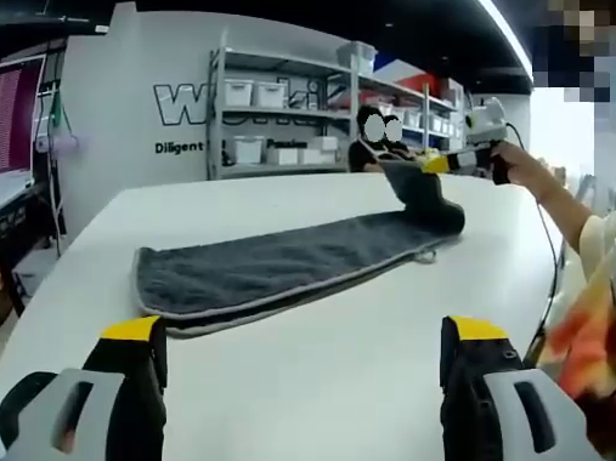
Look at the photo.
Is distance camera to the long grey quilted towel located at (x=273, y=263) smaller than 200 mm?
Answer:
no
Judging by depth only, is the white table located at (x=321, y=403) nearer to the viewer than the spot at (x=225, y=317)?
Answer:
yes
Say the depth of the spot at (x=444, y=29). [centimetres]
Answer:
about 243.7 cm
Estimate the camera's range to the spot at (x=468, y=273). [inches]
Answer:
about 12.3 in
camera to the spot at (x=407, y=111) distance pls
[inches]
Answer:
about 128.0 in
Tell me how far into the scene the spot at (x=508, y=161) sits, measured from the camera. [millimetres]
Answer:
about 341 mm
